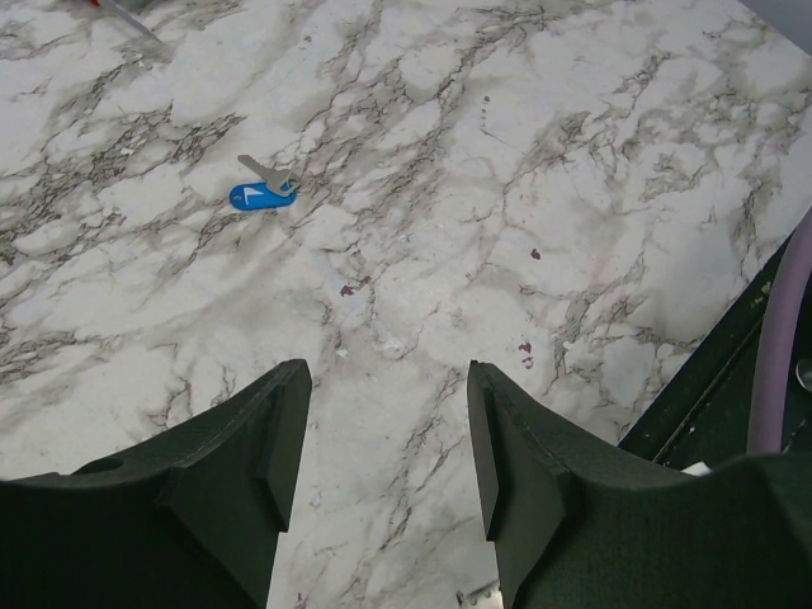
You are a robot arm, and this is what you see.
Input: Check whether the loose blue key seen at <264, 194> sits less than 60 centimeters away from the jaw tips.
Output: Yes
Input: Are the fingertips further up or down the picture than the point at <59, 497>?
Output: Up
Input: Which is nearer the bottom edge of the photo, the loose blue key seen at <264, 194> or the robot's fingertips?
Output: The robot's fingertips
